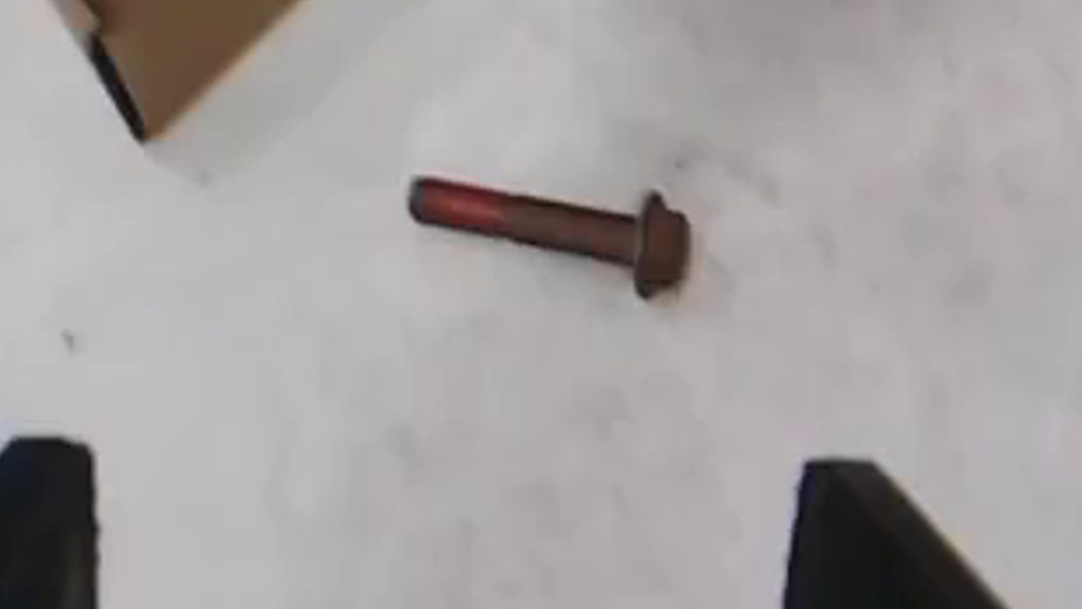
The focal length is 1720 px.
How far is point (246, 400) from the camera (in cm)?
38.1
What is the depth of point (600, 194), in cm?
38.8
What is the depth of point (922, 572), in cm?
10.1
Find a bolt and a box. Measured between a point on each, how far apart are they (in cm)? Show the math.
Bolt: pixel (548, 229), depth ≈ 37.8 cm
Box: pixel (222, 19), depth ≈ 41.1 cm
Difference in the image plane ≈ 8.9 cm
Depth difference = 41.1 − 37.8 = 3.3 cm
Straight-line distance = √(difference in the image plane² + depth difference²) = √(8.9² + 3.3²) = 9.5 cm
